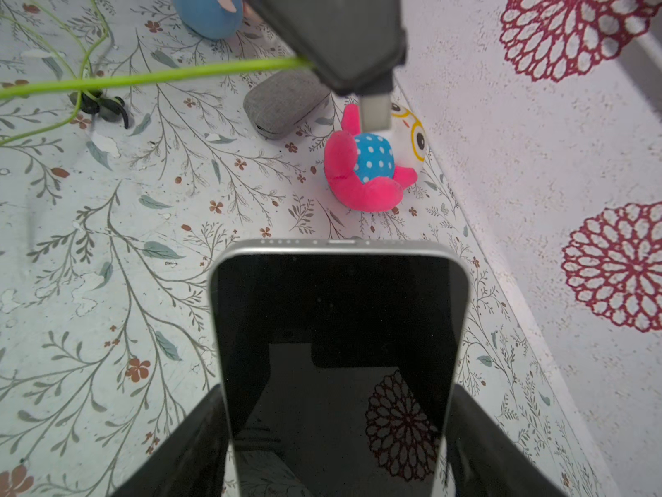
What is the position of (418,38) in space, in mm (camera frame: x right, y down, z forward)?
(195, -433, 601)

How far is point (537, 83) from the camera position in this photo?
0.443 m

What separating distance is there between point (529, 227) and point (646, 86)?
0.221 meters

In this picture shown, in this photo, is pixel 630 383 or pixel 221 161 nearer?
pixel 221 161

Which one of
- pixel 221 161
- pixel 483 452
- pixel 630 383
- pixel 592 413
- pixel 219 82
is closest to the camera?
pixel 483 452

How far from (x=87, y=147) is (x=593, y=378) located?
728mm

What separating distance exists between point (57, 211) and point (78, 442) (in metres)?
0.159

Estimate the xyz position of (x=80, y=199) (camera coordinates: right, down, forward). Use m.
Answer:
(-0.208, -0.038, 0.236)

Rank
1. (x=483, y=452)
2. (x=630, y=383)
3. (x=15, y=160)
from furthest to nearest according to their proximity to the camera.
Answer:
(x=630, y=383)
(x=15, y=160)
(x=483, y=452)

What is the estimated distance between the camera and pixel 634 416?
40.7cm

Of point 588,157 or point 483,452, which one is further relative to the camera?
point 588,157

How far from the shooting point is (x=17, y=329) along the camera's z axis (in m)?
0.190

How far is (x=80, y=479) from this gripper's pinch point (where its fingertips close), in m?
0.199

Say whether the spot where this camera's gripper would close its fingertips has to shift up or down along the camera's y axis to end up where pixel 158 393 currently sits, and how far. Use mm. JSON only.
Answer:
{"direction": "down", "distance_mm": 52}

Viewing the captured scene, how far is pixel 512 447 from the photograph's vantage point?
67 millimetres

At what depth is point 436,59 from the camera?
0.576 meters

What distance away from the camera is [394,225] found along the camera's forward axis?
0.418m

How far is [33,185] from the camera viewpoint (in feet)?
0.736

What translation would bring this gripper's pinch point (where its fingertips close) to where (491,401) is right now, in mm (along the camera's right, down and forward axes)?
(216, 144, 279)

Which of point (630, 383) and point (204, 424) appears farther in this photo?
point (630, 383)

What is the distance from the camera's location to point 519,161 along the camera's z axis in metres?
0.481

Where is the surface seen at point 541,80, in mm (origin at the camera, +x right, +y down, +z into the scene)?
(345, -256, 439)

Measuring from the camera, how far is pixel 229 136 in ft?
1.100

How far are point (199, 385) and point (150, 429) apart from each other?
1.48 inches

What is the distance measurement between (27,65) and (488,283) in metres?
0.630

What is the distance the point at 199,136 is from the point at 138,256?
5.78 inches

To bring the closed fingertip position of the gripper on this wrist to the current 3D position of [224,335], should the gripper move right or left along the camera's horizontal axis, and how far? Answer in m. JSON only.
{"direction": "left", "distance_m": 0.035}
